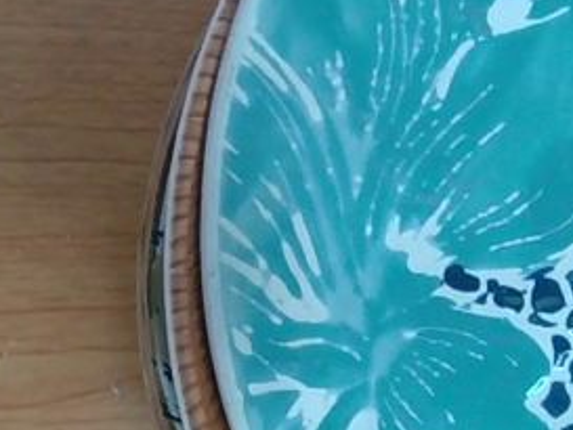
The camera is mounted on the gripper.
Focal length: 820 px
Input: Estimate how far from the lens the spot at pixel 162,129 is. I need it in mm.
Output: The depth is 157 millimeters.
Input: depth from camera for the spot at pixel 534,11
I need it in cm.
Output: Somewhere near 15.0 centimeters.
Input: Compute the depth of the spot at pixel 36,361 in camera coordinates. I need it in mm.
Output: It's roughly 166 millimeters from the lens.
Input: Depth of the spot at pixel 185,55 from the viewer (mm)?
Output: The camera is 175 millimeters from the spot at pixel 185,55.
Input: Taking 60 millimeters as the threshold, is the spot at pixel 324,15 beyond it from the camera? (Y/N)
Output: Y.
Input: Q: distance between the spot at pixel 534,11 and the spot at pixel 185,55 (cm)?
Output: About 7.2 centimeters apart.
